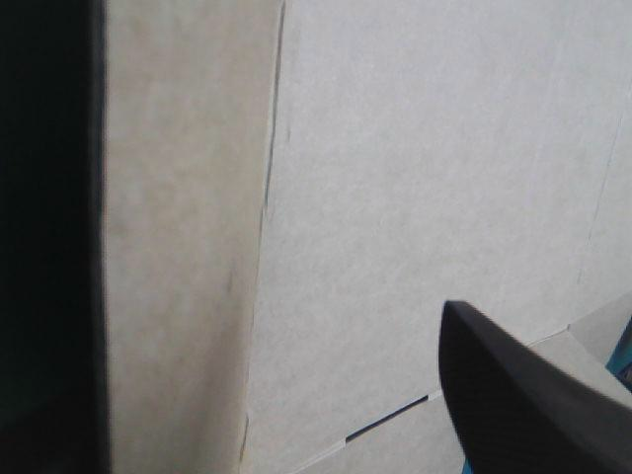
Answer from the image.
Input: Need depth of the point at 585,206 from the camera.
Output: 36.4 cm, roughly.
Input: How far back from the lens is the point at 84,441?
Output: It's about 6.7 cm away.
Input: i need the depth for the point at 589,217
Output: It's 37.6 cm away.
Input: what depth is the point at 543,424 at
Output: Estimated at 7.1 cm.
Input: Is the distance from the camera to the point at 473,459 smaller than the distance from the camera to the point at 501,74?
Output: Yes.
